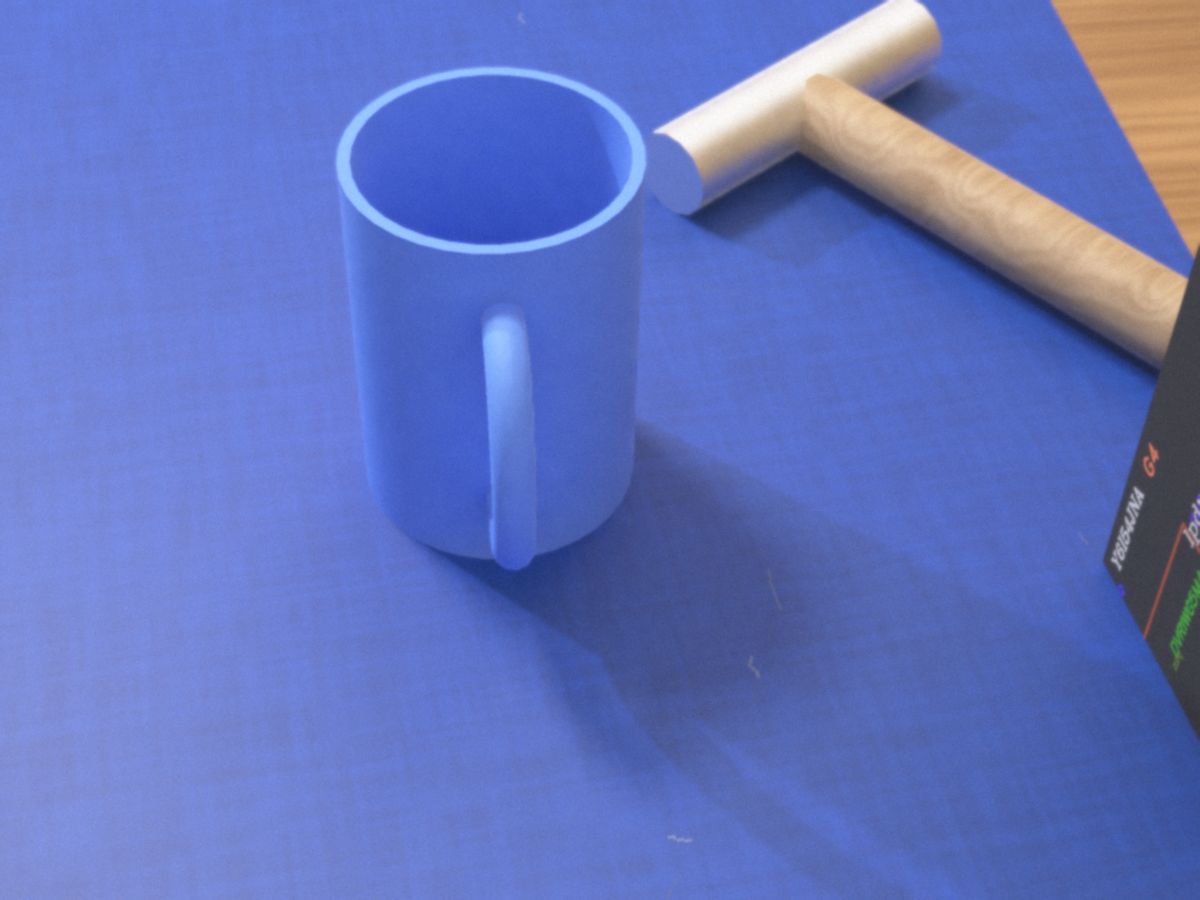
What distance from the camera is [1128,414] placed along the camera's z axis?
20.69 inches

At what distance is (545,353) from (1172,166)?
0.263m

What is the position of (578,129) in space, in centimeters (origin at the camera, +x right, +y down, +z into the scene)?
(-0.5, -7.7, 46.5)

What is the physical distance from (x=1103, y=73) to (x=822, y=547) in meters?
0.240

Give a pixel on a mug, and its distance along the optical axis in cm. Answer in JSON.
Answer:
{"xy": [495, 306], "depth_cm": 42.3}

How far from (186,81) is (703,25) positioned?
0.571ft

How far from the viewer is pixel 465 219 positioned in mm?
492

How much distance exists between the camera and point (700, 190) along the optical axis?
57.0 cm

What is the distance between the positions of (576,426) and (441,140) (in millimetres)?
78

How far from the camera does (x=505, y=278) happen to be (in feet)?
1.377

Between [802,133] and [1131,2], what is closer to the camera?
[802,133]

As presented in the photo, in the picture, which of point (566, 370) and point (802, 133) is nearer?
point (566, 370)

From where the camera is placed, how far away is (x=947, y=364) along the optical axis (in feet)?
1.767

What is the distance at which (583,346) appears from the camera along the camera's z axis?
1.455ft

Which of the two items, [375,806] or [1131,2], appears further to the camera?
[1131,2]

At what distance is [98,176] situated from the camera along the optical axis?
0.592m

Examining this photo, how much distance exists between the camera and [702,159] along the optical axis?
1.858ft

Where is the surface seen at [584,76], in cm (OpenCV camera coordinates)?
(-0.5, -12.3, 63.4)
